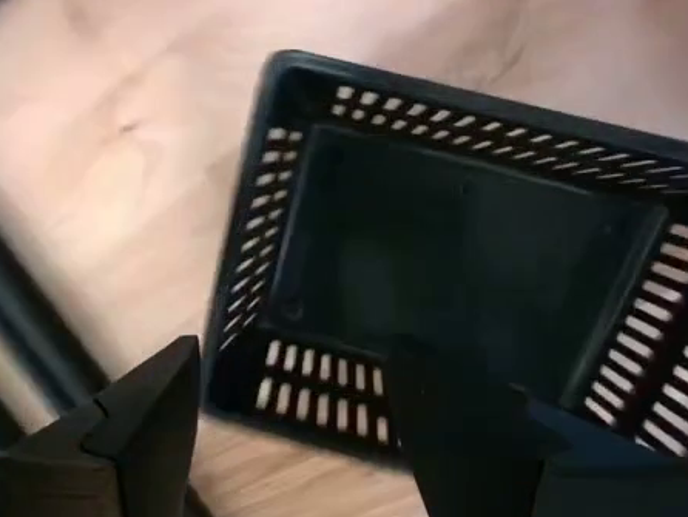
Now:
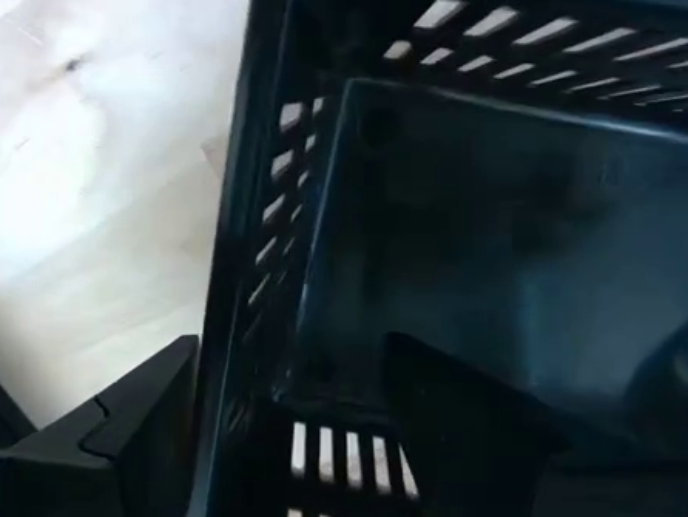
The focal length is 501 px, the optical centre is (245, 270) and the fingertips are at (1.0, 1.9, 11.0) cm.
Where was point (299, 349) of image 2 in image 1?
[275, 293]
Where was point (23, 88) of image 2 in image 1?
[98, 144]
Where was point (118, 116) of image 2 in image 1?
[155, 156]
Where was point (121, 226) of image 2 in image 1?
[157, 225]
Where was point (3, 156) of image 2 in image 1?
[85, 186]
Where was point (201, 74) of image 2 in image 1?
[207, 126]
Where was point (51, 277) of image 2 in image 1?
[113, 262]
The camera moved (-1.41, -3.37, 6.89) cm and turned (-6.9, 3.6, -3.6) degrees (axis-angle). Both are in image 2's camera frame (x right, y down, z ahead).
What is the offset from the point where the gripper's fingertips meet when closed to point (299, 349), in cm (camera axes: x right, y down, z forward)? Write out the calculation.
Same point in image 1: (275, 293)
Lens distortion: small
With the camera's turn undone = (275, 293) rotated by (6.9, -3.6, 3.6) degrees = (244, 233)
Parallax in y = 233 - 349 = -116 px
Pixels from centre = 233 - 270 = -37 px
Depth = (focal length × move down - pixels from centre × move ahead) / parallax = (501 × (-3.37) - (-37) × 6.89) / (-116) = (-1688.37 - (-254.93)) / (-116) = -1433.44 / (-116) = 12.4 cm
Right of the camera = (x - centre x) × depth / focal length = (299 - 245) × 12.4 / 501 = 1.3 cm
Down from the camera = (y - centre y) × depth / focal length = (349 - 270) × 12.4 / 501 = 2.0 cm
Offset = (right, down, depth) - fingertips = (1.3, 2.0, 12.4) - (1.0, 1.9, 11.0) = (0.3, 0.1, 1.4) cm
Would the fingertips close on that exact spot? maybe
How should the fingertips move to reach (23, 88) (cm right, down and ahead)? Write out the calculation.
Same point in image 1: (98, 144)
Lens distortion: small
With the camera's turn undone = (98, 144) rotated by (6.9, -3.6, 3.6) degrees = (67, 63)
Parallax in x = 67 - 23 = 44 px
Pixels from centre = 67 - 245 = -178 px
Depth = (focal length × move right - pixels from centre × move ahead) / parallax = (501 × (-1.41) - (-178) × 6.89) / 44 = (-706.41 - (-1226.42)) / 44 = 520.01 / 44 = 11.8 cm
Right of the camera = (x - centre x) × depth / focal length = (23 - 245) × 11.8 / 501 = -5.2 cm
Down from the camera = (y - centre y) × depth / focal length = (88 - 270) × 11.8 / 501 = -4.3 cm
Offset = (right, down, depth) - fingertips = (-5.2, -4.3, 11.8) - (1.0, 1.9, 11.0) = (-6.2, -6.2, 0.8) cm
Would the fingertips close on that exact spot? no
